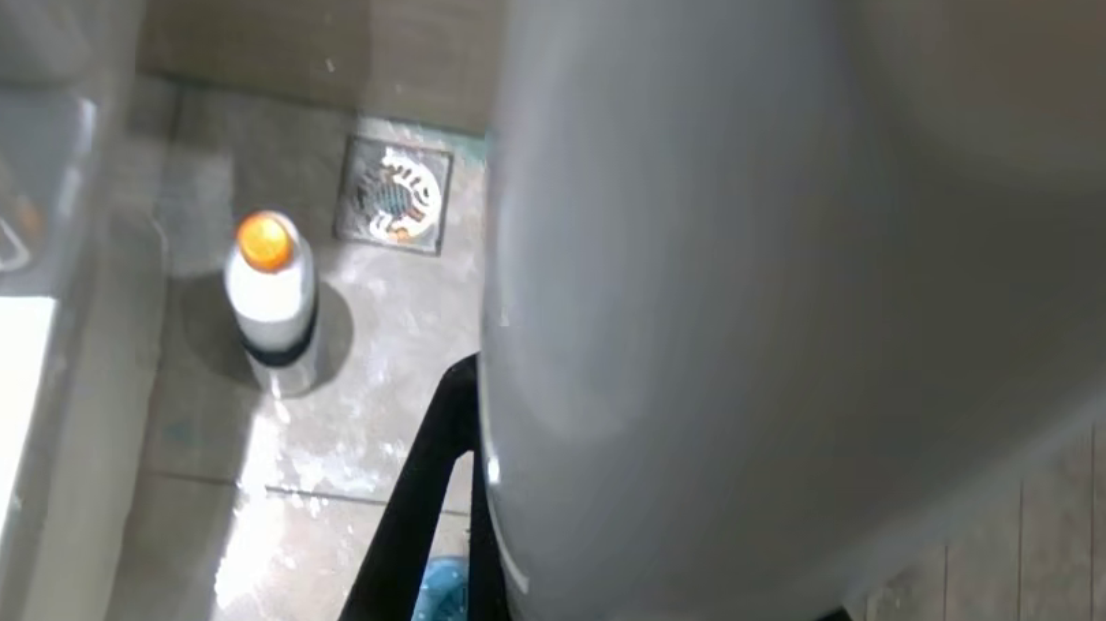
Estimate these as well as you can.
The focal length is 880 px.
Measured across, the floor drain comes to 104 mm.
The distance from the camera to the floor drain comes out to 869 mm.
